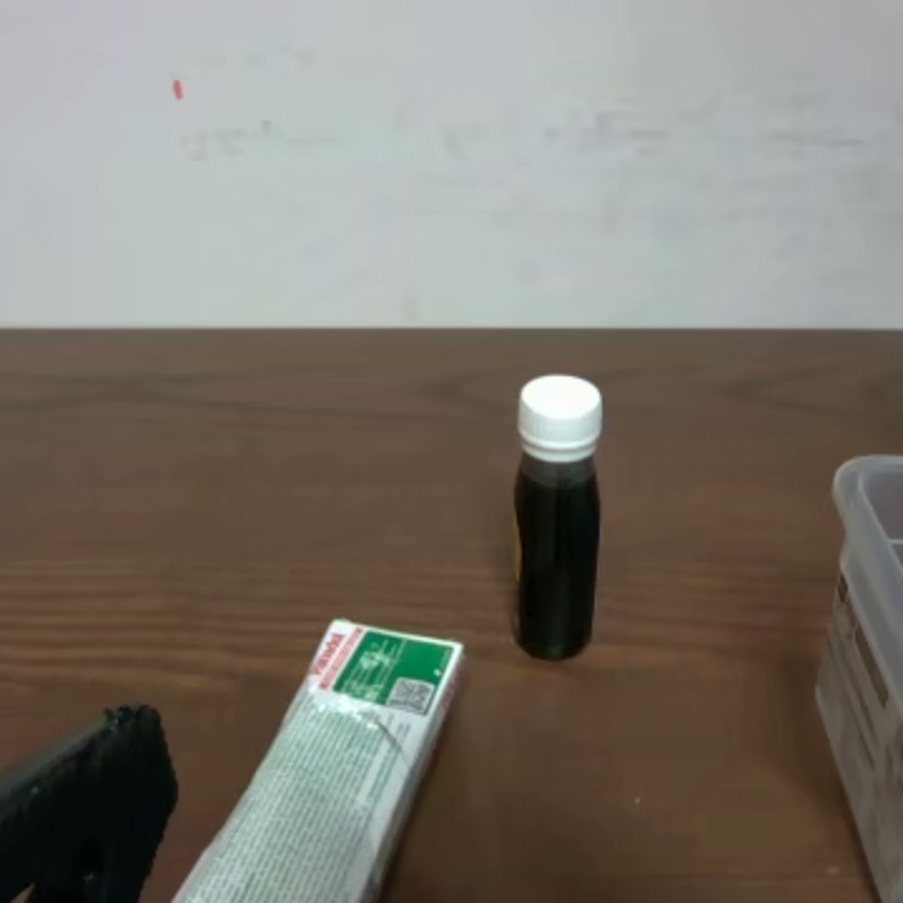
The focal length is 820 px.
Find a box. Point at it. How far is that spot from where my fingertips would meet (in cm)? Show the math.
Where the fingertips would meet: at (529, 742), depth ≈ 9.5 cm
Box: at (299, 849), depth ≈ 23.1 cm
Forward = object depth − fingertip depth = 23.1 − 9.5 = 13.6 cm
Right of the fingertips ≈ -6.7 cm
Down from the fingertips ≈ 7.9 cm
Total distance = √(forward² + right² + down²) = √(13.6² + (-6.7)² + 7.9²) = 17.1 cm
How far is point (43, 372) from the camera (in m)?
0.544
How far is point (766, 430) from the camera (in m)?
0.499
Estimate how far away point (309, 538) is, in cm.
40.1
